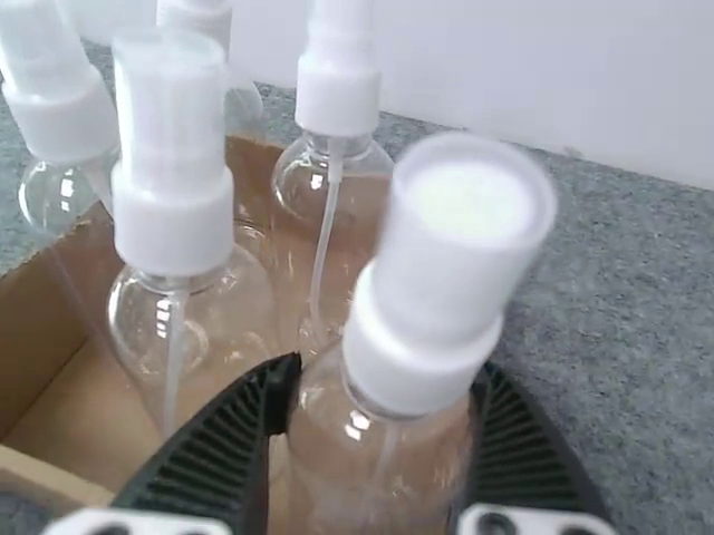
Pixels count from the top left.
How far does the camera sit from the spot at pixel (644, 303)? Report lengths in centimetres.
27.2 centimetres
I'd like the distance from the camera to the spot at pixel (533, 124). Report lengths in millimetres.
370 millimetres
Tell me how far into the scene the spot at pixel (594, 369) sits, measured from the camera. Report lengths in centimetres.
24.3 centimetres
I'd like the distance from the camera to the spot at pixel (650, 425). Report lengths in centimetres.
22.5 centimetres
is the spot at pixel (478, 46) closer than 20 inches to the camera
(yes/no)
Yes
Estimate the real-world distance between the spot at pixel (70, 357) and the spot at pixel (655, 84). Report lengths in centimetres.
37.0 centimetres
